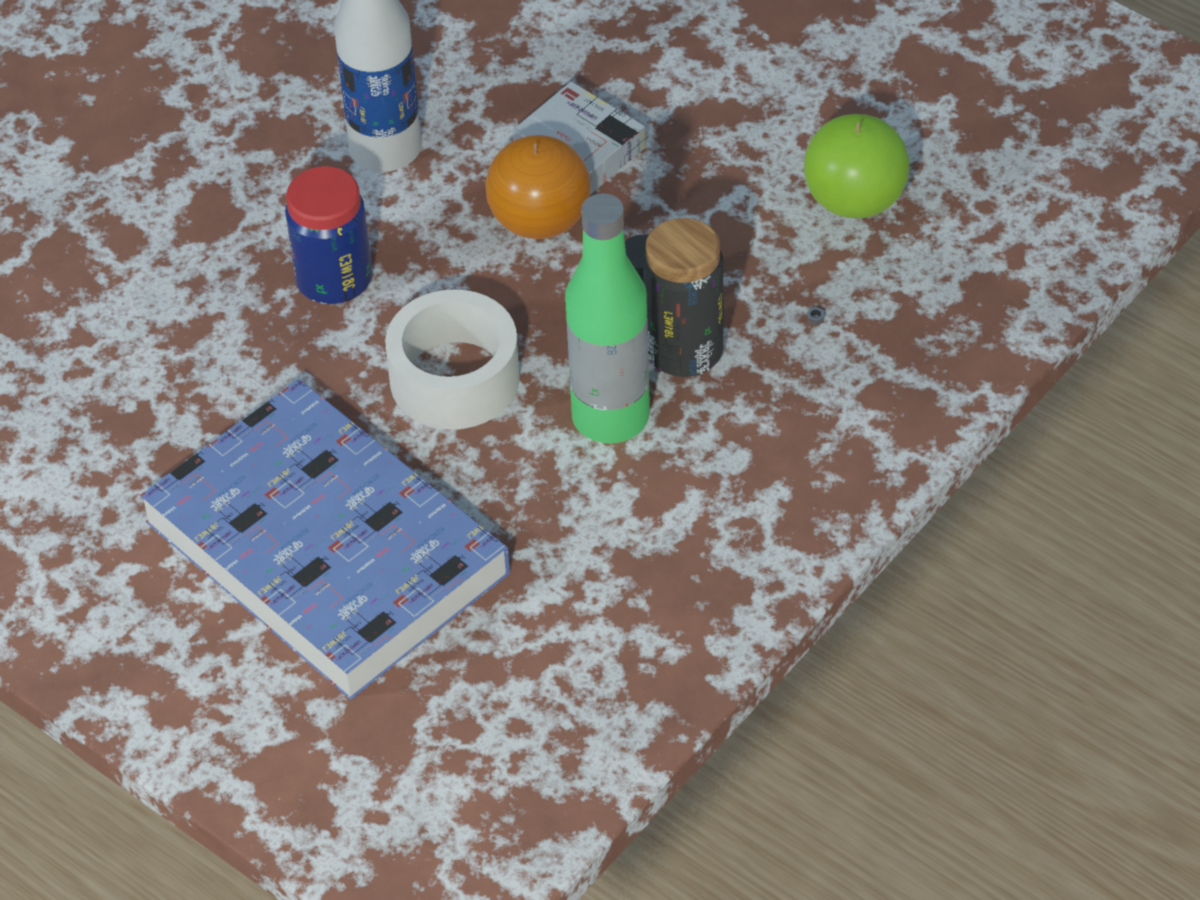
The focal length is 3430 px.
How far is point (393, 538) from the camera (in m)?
2.531
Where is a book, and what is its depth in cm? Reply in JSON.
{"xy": [325, 537], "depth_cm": 253.3}
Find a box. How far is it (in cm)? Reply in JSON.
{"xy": [587, 131], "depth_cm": 279.6}
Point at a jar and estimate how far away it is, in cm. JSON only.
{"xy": [328, 235], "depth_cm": 265.3}
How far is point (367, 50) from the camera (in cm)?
270.2
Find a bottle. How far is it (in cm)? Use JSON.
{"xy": [607, 330], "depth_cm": 252.1}
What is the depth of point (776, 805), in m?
3.460
